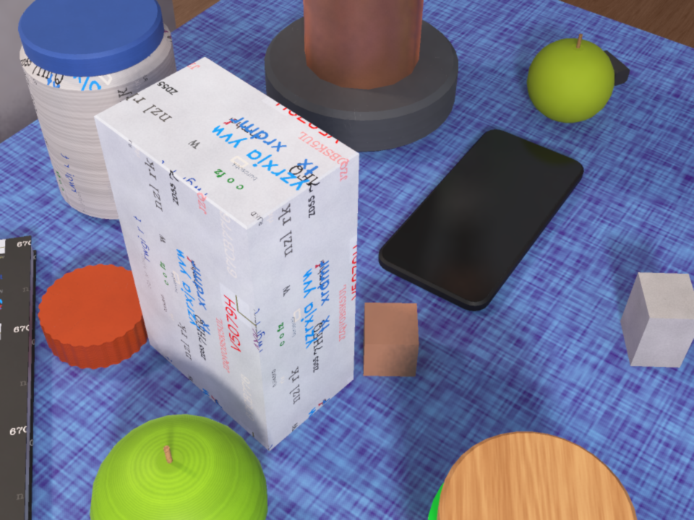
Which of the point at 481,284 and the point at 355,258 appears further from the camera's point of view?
the point at 481,284

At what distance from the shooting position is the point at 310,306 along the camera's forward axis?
1.373ft

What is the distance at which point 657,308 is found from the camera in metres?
0.48

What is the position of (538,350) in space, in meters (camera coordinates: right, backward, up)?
(0.109, -0.515, -0.052)

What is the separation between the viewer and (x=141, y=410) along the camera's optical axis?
48.5 cm

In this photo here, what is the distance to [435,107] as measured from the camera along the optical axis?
62.6 centimetres

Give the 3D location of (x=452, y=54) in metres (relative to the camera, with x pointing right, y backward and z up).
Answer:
(0.076, -0.652, 0.149)

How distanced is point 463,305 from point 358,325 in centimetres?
6.3

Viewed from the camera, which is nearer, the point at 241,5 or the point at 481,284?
the point at 481,284

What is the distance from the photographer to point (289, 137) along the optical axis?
38.5 centimetres

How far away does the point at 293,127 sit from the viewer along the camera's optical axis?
0.39 m

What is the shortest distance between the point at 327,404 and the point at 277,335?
93 mm

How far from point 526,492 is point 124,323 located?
10.17 inches

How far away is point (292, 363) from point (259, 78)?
1.047ft

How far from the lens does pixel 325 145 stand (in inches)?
15.03

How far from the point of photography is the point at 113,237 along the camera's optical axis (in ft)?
1.88
